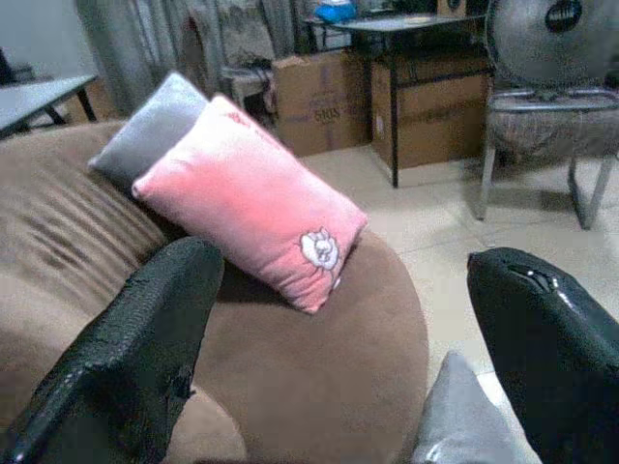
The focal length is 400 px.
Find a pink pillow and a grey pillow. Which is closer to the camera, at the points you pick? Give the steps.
Pink pillow: pixel (228, 184), depth ≈ 65.9 cm
Grey pillow: pixel (170, 111), depth ≈ 77.5 cm
Compare the depths: 65.9 < 77.5
Closer: pink pillow
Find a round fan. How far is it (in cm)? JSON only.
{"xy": [562, 38], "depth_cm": 126.1}
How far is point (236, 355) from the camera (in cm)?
65.6
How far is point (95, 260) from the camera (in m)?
0.65
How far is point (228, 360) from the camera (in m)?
0.65
